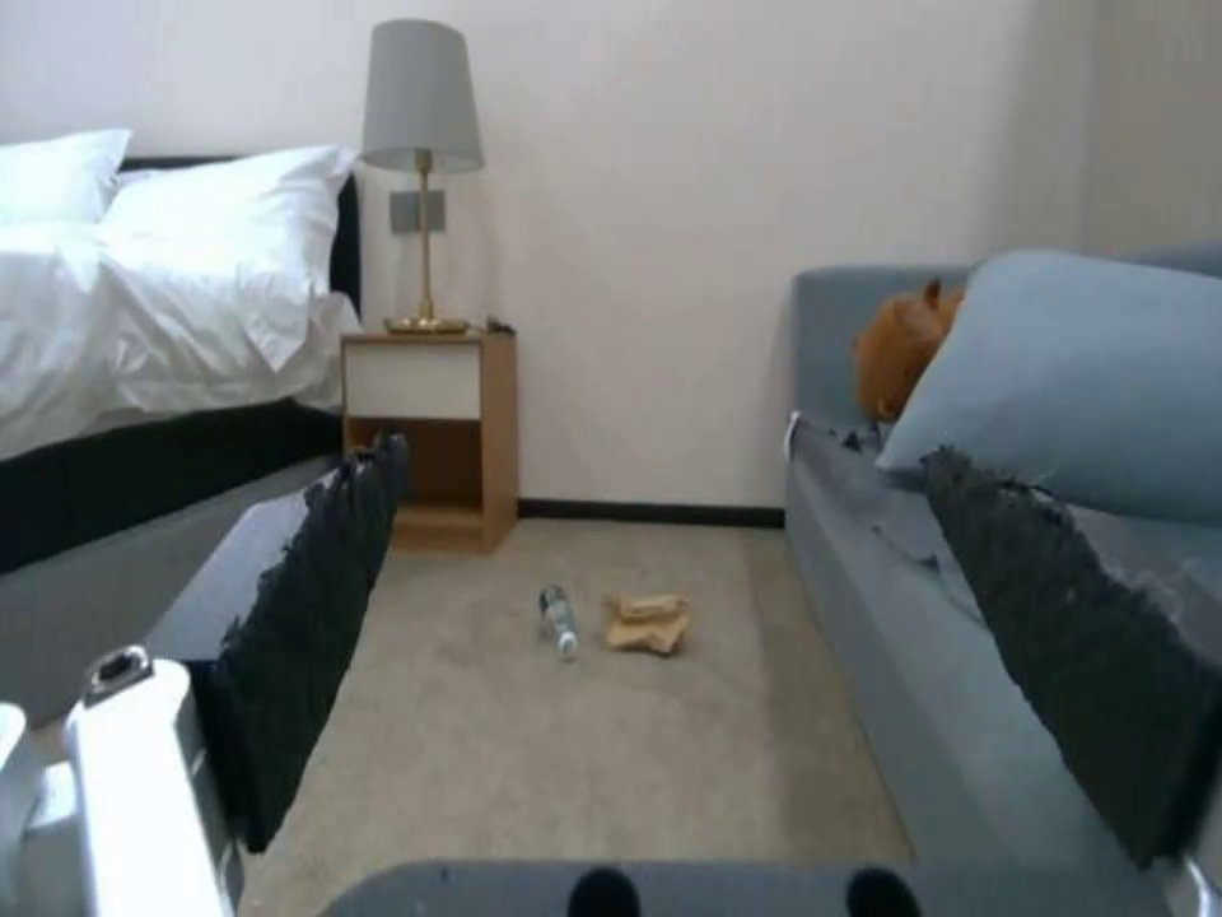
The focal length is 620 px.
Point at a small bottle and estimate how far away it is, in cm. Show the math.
Pixel: (555, 619)
Endpoints: (548, 587), (571, 657)
Size in the image = sqrt((571 - 548)**2 + (657 - 587)**2) = 74 px
Real size ~ 13.6 cm
Depth = focal length * real size / size in the image = 620 * 13.6 / 74 = 113.9 cm
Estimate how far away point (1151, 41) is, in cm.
142.4
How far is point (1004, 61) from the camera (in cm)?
164.2
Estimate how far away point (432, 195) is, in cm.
191.1
